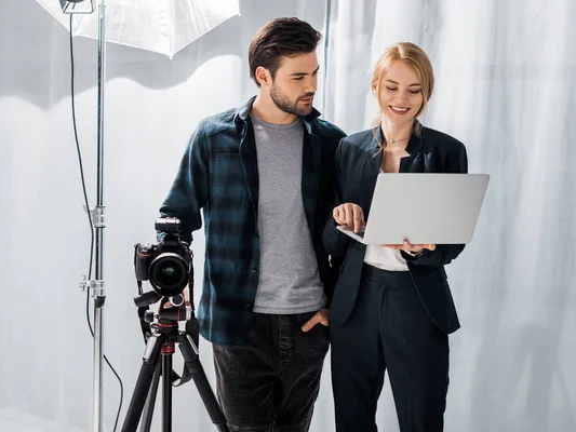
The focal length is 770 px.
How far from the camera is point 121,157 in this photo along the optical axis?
8.66 feet

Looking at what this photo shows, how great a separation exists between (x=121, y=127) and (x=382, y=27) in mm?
959

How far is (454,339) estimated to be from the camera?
228cm

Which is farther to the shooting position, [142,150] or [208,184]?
[142,150]

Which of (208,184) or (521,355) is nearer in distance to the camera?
(208,184)

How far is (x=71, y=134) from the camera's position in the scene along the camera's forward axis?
8.86 feet

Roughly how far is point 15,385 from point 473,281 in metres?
1.69

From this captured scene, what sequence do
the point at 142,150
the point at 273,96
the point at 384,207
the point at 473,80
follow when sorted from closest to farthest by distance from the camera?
the point at 384,207, the point at 273,96, the point at 473,80, the point at 142,150

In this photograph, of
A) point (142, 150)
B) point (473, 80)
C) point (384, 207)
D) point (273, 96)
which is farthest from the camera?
point (142, 150)

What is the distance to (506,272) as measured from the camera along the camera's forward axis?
221 centimetres

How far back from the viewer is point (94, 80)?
268 centimetres

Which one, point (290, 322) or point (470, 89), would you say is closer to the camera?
point (290, 322)

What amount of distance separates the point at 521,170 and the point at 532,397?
66 centimetres

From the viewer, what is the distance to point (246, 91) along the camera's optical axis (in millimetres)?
2433

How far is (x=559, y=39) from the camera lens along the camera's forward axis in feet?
6.92

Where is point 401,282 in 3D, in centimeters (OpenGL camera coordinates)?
(24, -14, -165)

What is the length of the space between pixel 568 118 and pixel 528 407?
83cm

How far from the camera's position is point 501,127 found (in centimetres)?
217

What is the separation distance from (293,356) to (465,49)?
1007mm

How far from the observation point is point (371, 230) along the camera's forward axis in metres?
1.51

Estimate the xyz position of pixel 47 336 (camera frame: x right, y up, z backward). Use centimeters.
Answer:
(-87, -43, -278)

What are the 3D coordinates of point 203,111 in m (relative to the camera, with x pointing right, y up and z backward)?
(-0.27, 0.34, -2.50)

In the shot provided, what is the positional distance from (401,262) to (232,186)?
1.39 feet
